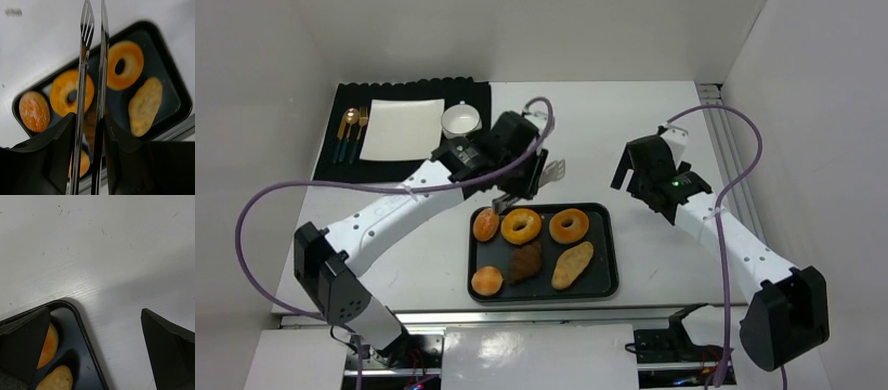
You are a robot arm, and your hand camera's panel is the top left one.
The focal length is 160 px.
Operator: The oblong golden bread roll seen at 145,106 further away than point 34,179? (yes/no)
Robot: Yes.
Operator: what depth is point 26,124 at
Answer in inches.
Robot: 11.9 in or so.
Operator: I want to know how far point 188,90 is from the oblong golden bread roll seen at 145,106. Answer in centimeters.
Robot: Approximately 12.9 cm.
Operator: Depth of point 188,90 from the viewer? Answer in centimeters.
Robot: Close to 37.4 cm.
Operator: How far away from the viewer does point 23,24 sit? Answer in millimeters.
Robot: Maybe 307 mm.
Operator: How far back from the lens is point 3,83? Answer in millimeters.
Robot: Point 3,83 sits about 323 mm away.
